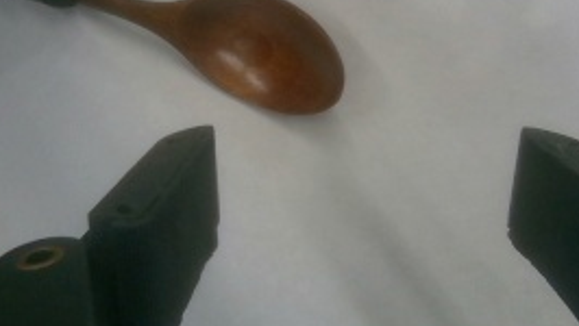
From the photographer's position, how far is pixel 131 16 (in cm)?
18.1

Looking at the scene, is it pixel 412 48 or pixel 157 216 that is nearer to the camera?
pixel 157 216

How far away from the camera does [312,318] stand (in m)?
0.165

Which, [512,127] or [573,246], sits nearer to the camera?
[573,246]

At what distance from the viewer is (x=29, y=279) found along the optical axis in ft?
0.210

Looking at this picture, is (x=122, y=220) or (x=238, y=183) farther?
(x=238, y=183)

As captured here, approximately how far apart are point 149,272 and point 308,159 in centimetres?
11.0

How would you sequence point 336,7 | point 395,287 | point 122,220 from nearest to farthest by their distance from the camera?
point 122,220 → point 395,287 → point 336,7

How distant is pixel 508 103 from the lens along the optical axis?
6.82 inches

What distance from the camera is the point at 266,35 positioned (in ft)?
0.557

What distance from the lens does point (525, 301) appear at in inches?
6.29

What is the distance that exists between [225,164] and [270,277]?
0.044m

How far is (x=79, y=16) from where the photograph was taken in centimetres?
19.4

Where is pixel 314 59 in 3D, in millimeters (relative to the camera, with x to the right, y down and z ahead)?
(9, -38, 169)

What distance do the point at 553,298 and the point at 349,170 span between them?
0.082 m

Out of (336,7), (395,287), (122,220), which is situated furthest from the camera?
(336,7)

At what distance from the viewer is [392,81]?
0.178 metres

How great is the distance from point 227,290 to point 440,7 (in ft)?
0.443

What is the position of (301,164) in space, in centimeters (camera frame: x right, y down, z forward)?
(0.5, 0.0, 17.5)

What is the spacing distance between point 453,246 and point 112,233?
129mm

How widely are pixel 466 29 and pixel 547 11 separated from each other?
0.034 meters

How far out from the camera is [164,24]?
7.01 inches

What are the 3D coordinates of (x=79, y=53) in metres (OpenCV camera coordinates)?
(-0.083, -0.044, 0.191)
